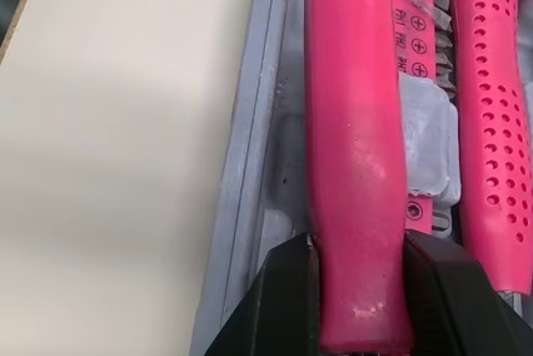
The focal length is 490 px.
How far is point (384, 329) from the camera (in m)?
0.09
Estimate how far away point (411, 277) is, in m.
0.09
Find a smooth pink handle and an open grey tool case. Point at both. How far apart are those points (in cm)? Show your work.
Smooth pink handle: pixel (352, 149), depth ≈ 9.4 cm
Open grey tool case: pixel (254, 112), depth ≈ 10.6 cm
Difference in the image plane ≈ 2.2 cm
Depth difference = 10.6 - 9.4 = 1.2 cm
Total distance = √(difference in the image plane² + depth difference²) = √(2.2² + 1.2²) = 2.5 cm
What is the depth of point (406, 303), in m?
0.09
